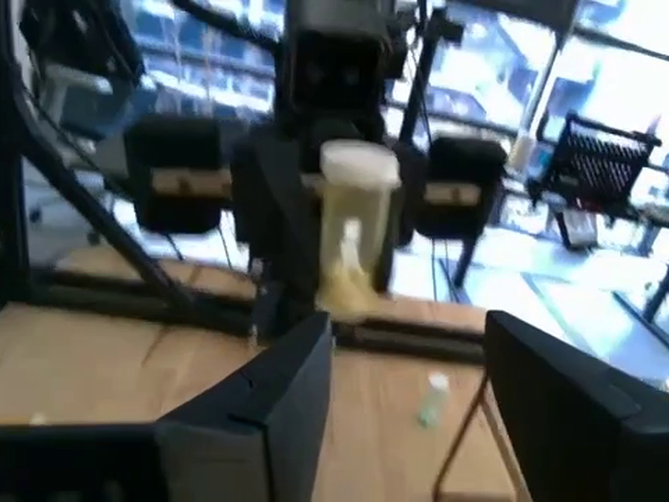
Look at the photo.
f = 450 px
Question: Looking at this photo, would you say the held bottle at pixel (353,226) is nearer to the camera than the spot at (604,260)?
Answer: yes

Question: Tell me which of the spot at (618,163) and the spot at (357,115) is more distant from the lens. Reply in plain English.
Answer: The spot at (618,163), I'd say.

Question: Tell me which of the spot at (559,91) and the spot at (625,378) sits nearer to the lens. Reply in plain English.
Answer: I'd say the spot at (625,378).

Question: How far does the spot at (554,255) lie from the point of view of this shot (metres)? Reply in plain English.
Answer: The spot at (554,255) sits about 3.634m away.

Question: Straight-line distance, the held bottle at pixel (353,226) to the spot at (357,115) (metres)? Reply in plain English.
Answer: They're about 0.113m apart.

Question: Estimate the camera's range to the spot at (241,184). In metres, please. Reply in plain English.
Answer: Roughly 0.207m from the viewpoint.

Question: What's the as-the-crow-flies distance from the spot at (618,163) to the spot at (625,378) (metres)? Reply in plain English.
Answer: Somewhere around 2.446m.

